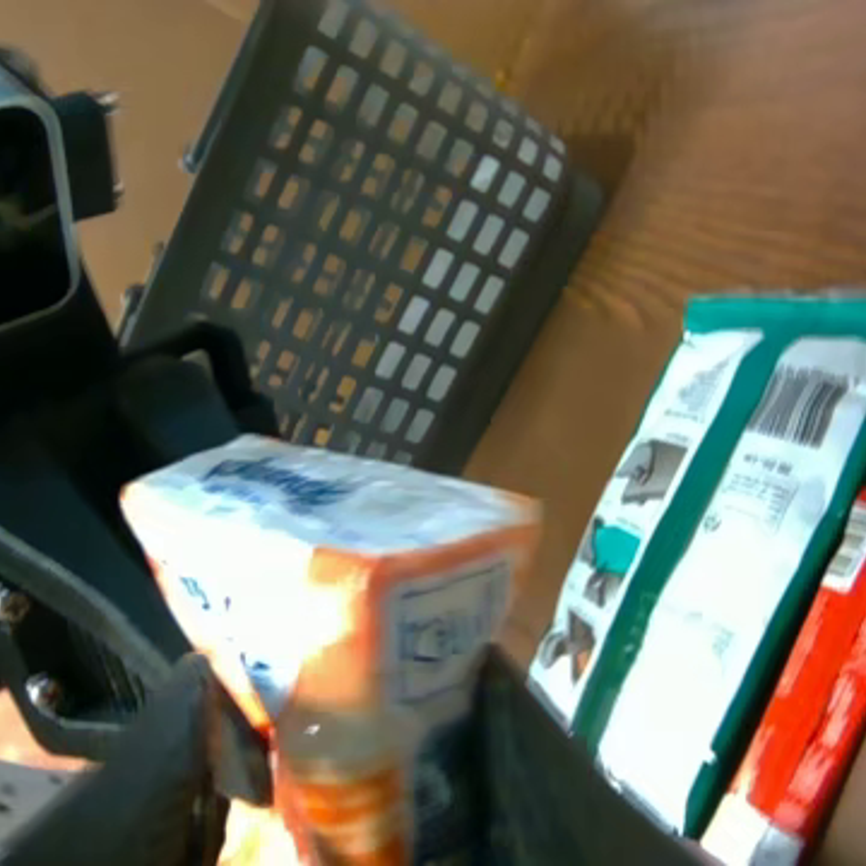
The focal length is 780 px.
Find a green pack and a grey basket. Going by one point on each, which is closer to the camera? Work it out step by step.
Green pack: pixel (730, 494), depth ≈ 32.7 cm
Grey basket: pixel (393, 212), depth ≈ 52.3 cm
Compare the depths: 32.7 < 52.3
Closer to the camera: green pack
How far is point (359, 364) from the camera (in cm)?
55.5
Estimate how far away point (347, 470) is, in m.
0.096
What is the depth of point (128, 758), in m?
0.067
